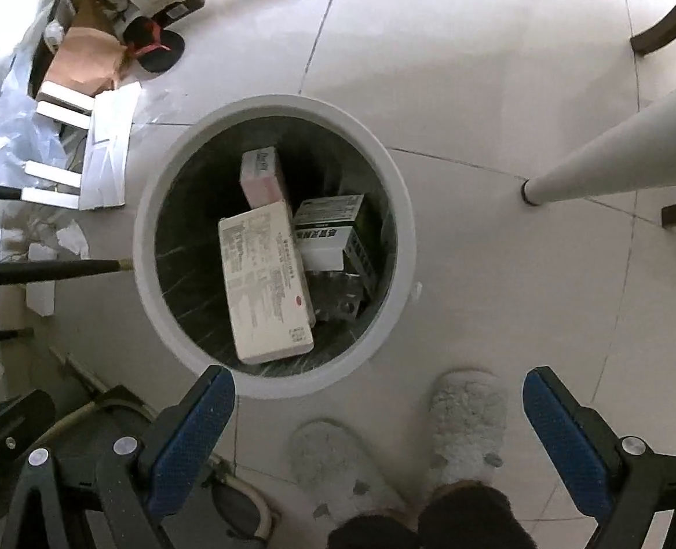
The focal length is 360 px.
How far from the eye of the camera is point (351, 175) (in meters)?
0.297

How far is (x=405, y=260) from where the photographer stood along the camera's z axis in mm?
241

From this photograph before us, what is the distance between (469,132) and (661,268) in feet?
1.401

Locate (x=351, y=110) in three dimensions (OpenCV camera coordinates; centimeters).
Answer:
(1.6, -24.4, 49.5)

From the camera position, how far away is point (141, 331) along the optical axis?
0.597m

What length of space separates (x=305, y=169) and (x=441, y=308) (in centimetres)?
29.0

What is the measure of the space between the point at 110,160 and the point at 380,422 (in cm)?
68.3

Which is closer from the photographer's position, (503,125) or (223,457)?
(503,125)

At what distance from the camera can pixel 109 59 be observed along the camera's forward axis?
0.542 m

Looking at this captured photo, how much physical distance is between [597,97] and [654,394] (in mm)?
555

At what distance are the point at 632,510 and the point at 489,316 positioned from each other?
48.8 centimetres

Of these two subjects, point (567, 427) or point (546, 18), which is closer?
point (567, 427)

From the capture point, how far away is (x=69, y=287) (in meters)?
0.640

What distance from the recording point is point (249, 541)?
45.9 cm

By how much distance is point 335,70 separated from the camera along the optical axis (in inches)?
19.47

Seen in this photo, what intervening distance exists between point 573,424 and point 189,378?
0.622 m

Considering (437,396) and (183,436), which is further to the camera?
(437,396)

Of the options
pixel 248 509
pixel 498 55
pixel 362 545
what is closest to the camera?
pixel 362 545

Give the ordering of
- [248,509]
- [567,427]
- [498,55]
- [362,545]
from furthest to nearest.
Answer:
1. [248,509]
2. [498,55]
3. [362,545]
4. [567,427]

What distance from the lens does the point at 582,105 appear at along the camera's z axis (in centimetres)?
42.1

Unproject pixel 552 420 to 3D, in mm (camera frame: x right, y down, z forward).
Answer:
(58, 41, 79)

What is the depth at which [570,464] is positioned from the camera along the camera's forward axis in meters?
0.066

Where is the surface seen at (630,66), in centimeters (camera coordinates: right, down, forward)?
(50.4, -37.2, 38.8)
